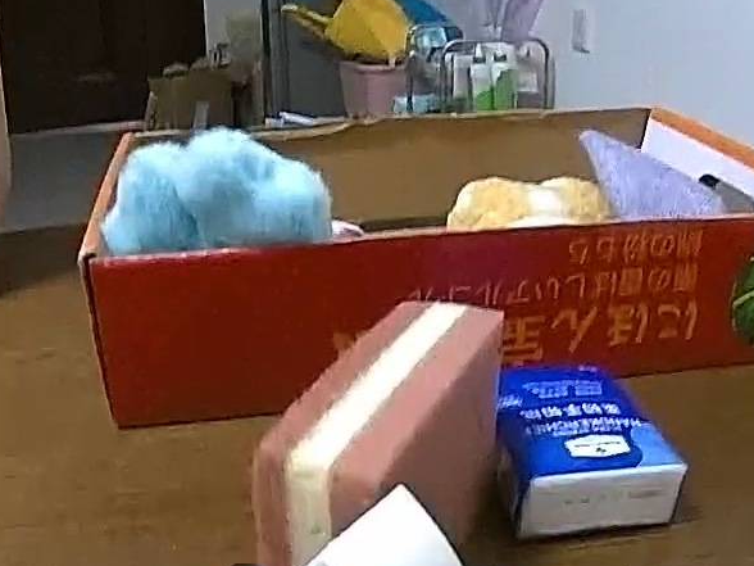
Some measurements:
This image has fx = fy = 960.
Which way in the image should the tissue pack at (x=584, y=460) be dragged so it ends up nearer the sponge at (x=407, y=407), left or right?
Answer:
left
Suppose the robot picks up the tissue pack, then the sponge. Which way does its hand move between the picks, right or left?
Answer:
left
